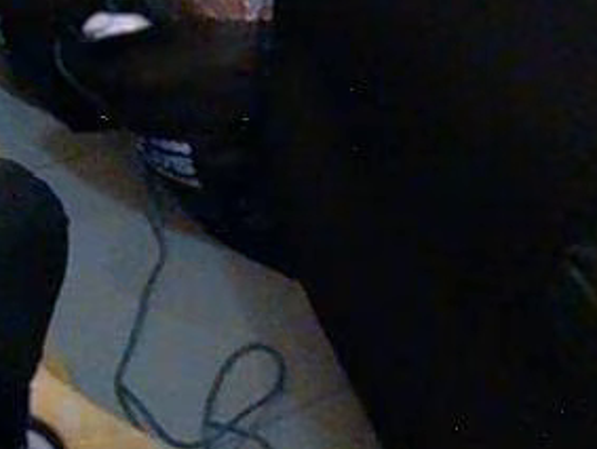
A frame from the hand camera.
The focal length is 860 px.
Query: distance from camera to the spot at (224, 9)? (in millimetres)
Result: 1015 mm
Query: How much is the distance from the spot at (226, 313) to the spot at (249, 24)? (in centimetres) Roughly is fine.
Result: 35 cm
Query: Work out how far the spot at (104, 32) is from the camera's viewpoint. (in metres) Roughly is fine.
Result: 1.09 m
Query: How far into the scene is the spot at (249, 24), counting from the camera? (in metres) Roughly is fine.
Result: 0.99 m
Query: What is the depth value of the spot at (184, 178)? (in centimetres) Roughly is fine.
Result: 110 cm
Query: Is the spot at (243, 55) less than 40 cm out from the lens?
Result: no
